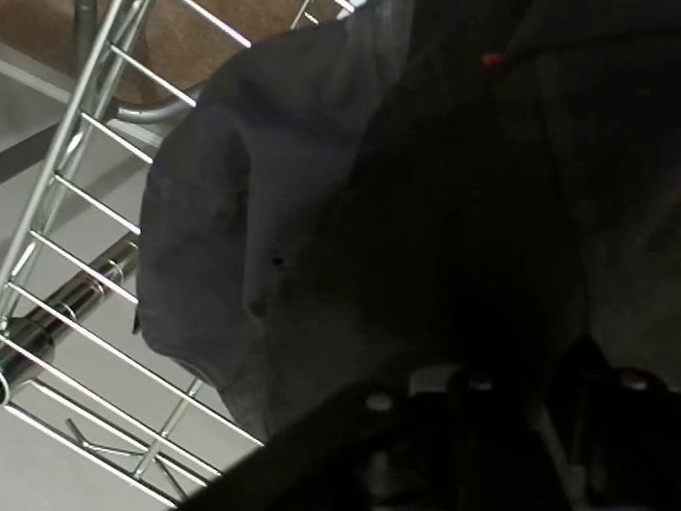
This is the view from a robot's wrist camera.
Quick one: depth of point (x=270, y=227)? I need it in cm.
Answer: 22.3 cm
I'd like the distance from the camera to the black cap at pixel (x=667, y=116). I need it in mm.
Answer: 150 mm
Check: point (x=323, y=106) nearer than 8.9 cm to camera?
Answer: No
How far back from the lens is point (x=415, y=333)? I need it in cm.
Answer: 16.9 cm
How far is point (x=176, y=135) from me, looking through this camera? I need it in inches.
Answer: 8.8 in
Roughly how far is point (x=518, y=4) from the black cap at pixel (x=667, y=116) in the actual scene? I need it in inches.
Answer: 1.7 in
